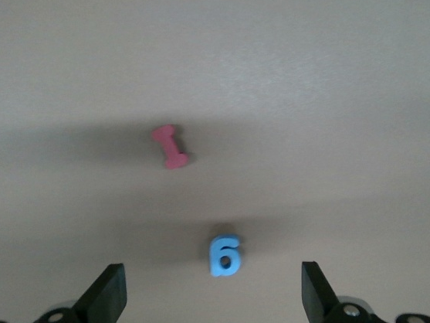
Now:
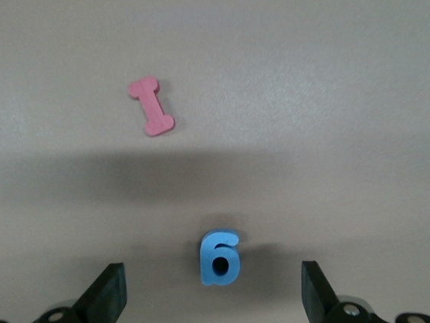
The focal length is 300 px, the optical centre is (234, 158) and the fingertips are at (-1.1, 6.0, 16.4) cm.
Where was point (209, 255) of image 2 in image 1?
[216, 255]
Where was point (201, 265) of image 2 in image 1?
[210, 262]
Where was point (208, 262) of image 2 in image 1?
[216, 260]
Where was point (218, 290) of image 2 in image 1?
[224, 279]
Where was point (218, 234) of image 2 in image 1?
[223, 239]
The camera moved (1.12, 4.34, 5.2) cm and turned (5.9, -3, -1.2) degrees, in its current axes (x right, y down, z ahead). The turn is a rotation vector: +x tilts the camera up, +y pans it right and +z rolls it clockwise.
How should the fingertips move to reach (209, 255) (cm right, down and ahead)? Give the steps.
Match in image 1: (216, 255)
Lens distortion: small
Corrected for the turn = (216, 255) rotated by (-5.9, 3, 1.2) degrees = (229, 290)
Parallax in y = 290 - 255 = 35 px
Pixels from centre = 290 - 158 = 132 px
Depth = (focal length * move down - pixels from centre * move ahead) / parallax = (300 * 4.34 - 132 * 5.2) / 35 = (1302 - 686.4) / 35 = 615.6 / 35 = 17.6 cm
Right of the camera = (x - centre x) * depth / focal length = (209 - 234) * 17.6 / 300 = -1.5 cm
Down from the camera = (y - centre y) * depth / focal length = (255 - 158) * 17.6 / 300 = 5.7 cm
From the fingertips = (right, down, depth) - fingertips = (-1.5, 5.7, 17.6) - (-1.1, 6.0, 16.4) = (-0.4, -0.3, 1.2) cm
Would closing now pinch that exact spot? maybe
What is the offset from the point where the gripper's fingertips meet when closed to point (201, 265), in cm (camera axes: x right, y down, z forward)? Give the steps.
Match in image 1: (210, 262)
Lens distortion: small
Corrected for the turn = (210, 262) rotated by (-5.9, 3, 1.2) degrees = (222, 297)
Parallax in y = 297 - 265 = 32 px
Pixels from centre = 297 - 158 = 139 px
Depth = (focal length * move down - pixels from centre * move ahead) / parallax = (300 * 4.34 - 139 * 5.2) / 32 = (1302 - 722.8) / 32 = 579.2 / 32 = 18.1 cm
Right of the camera = (x - centre x) * depth / focal length = (201 - 234) * 18.1 / 300 = -2.0 cm
Down from the camera = (y - centre y) * depth / focal length = (265 - 158) * 18.1 / 300 = 6.5 cm
From the fingertips = (right, down, depth) - fingertips = (-2.0, 6.5, 18.1) - (-1.1, 6.0, 16.4) = (-0.9, 0.5, 1.7) cm
Would closing now pinch that exact spot? no
